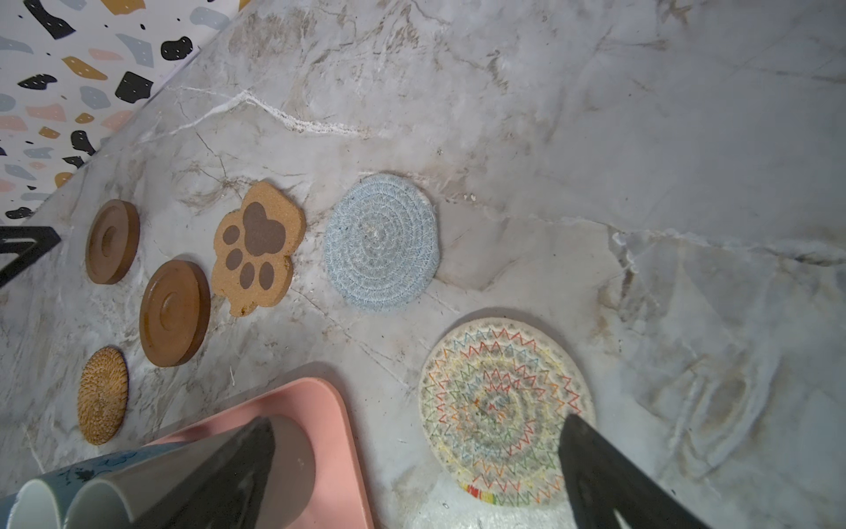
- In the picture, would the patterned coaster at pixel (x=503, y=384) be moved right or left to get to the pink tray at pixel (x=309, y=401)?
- left
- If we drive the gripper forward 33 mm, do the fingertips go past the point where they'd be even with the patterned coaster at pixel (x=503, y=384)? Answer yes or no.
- no
